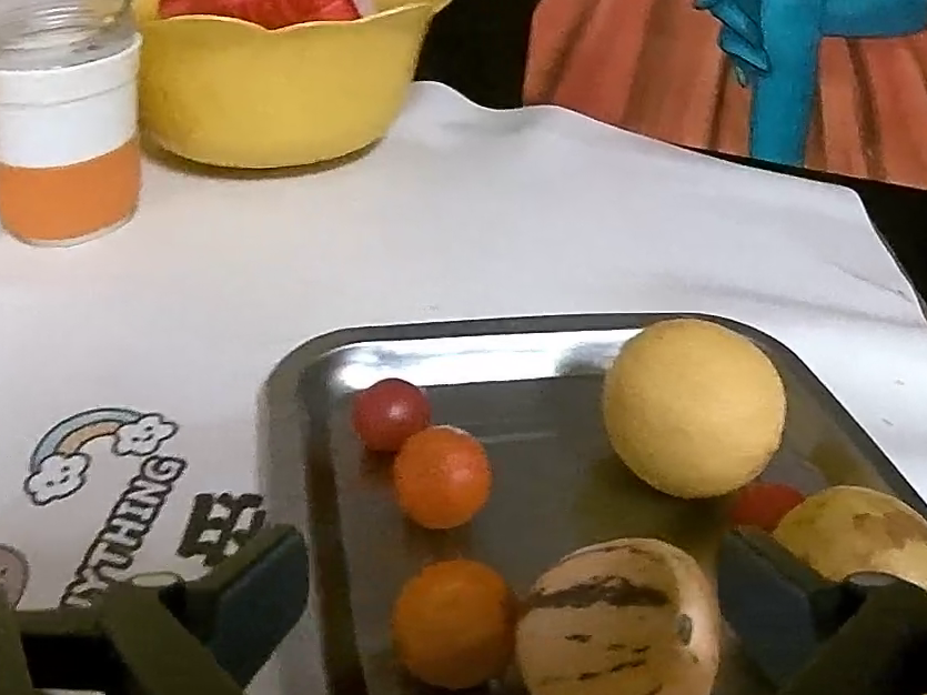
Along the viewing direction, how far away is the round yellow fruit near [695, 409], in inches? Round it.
Depth: 10 inches.
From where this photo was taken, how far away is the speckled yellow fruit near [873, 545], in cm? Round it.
About 18 centimetres from the camera.
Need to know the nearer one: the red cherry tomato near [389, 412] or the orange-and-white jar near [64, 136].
The red cherry tomato, by the look of it.
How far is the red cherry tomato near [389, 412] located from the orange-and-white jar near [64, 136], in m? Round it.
Straight line: 0.21 metres.
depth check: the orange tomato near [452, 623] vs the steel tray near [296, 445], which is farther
The steel tray is more distant.
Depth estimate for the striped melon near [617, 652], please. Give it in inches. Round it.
That's 6 inches.
